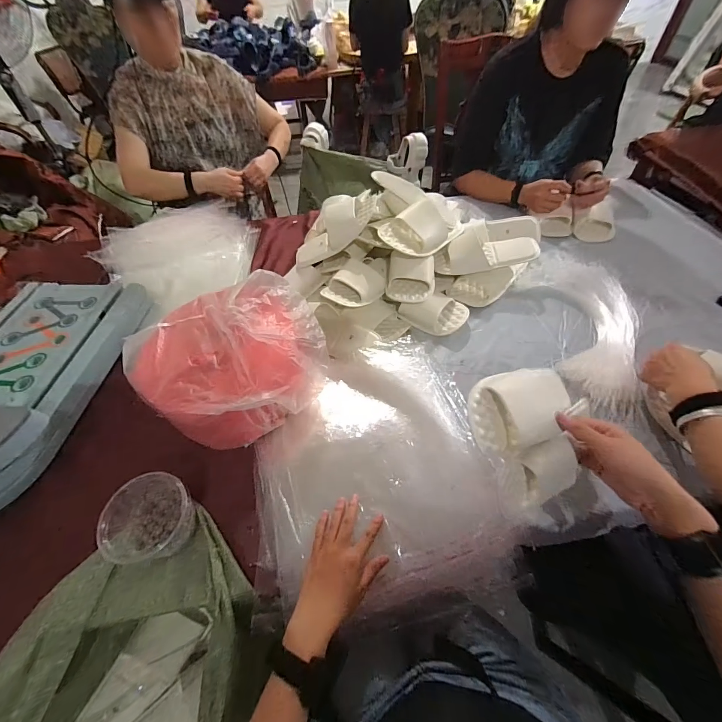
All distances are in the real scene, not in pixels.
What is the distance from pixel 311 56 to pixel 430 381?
2528 millimetres

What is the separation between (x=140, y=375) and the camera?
53.5 centimetres

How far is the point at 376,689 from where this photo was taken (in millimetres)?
411

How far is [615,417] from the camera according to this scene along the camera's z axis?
1.848ft

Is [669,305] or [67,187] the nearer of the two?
[669,305]

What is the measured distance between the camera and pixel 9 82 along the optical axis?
143.5 centimetres

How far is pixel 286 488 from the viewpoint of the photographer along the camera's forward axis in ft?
1.667

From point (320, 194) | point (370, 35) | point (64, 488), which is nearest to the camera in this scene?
point (64, 488)

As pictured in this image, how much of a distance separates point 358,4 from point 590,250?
185.2cm

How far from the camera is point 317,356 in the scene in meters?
0.552

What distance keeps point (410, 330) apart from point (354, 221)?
0.828 ft

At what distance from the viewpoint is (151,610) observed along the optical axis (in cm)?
45.5

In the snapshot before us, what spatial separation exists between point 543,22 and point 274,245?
0.868m

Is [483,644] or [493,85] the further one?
[493,85]

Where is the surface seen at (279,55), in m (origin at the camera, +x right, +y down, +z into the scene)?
(-0.507, -1.902, 2.050)

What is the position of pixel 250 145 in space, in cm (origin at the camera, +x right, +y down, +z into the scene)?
(-38.1, -74.6, 113.6)

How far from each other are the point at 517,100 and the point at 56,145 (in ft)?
7.187

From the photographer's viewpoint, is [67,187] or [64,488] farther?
[67,187]

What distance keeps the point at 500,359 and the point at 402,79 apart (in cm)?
205.7

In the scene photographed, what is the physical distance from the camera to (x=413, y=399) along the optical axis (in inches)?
22.90

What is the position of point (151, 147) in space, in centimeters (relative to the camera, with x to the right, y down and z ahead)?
(-62.3, -63.7, 98.0)

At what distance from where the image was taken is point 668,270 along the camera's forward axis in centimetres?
77.0

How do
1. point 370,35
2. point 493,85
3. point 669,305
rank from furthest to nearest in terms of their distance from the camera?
point 370,35 > point 493,85 > point 669,305
